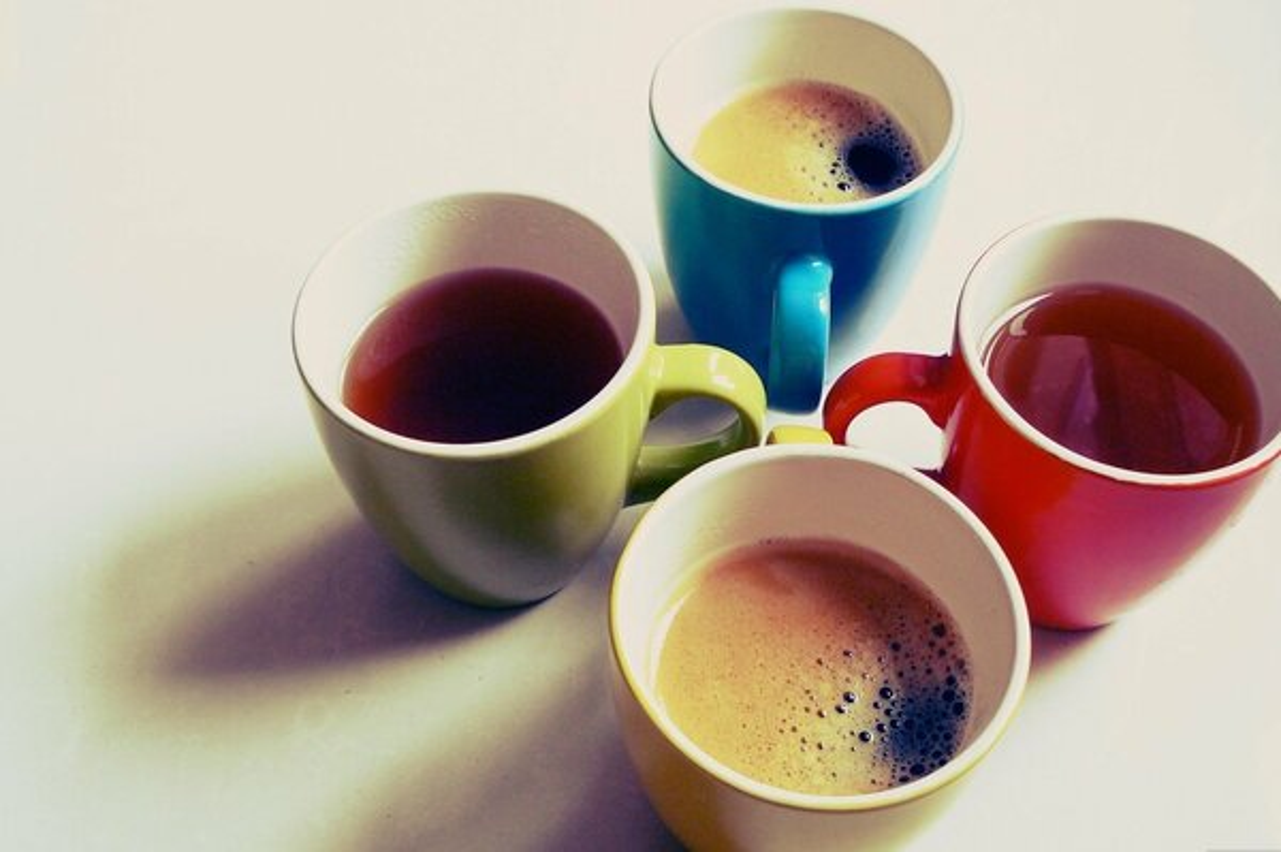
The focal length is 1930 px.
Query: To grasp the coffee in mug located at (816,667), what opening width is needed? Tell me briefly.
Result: Somewhere near 6.9cm.
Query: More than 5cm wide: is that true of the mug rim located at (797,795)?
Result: yes
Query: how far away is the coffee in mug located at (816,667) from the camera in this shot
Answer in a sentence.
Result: It's 42.6cm away.
